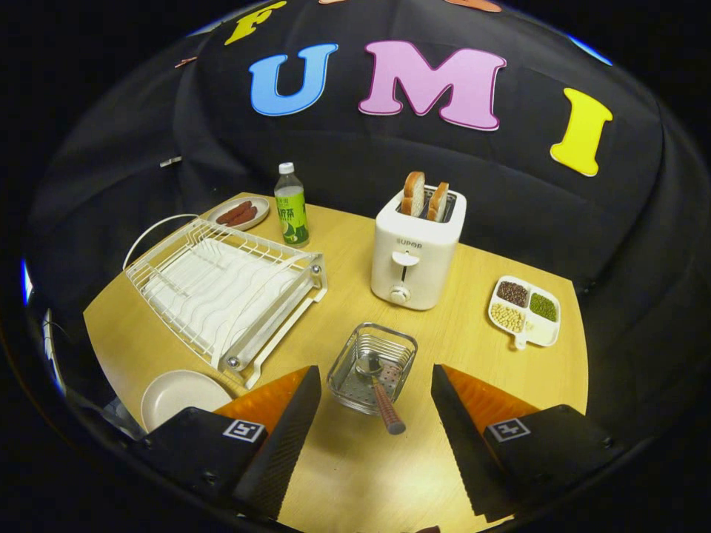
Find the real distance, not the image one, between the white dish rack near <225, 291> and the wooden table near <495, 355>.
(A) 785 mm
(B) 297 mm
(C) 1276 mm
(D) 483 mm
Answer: D
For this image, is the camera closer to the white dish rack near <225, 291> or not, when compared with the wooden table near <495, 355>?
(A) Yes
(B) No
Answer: B
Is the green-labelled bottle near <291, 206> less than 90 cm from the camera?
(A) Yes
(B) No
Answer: A
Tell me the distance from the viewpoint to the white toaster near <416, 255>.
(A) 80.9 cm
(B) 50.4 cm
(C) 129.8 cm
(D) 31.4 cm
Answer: D
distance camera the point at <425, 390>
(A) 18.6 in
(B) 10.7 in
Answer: B
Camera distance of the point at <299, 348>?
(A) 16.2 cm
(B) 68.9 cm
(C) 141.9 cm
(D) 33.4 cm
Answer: D
